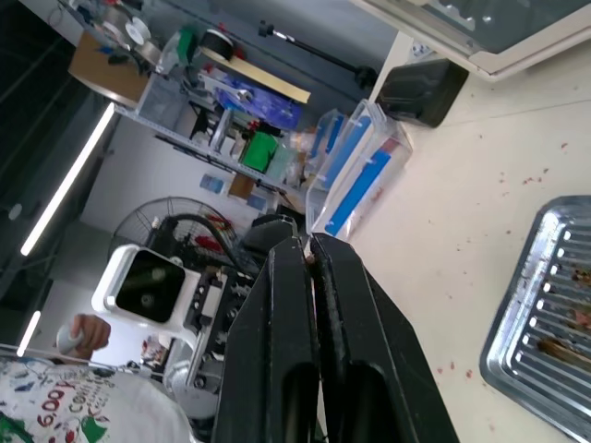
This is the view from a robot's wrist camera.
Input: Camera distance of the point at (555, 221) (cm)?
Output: About 25.0cm
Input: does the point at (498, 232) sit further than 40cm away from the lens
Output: No
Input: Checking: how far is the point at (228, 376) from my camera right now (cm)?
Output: About 5.8cm
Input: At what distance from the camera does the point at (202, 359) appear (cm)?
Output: About 24.3cm
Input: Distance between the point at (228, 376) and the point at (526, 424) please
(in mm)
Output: About 243mm
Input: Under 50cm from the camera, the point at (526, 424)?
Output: Yes
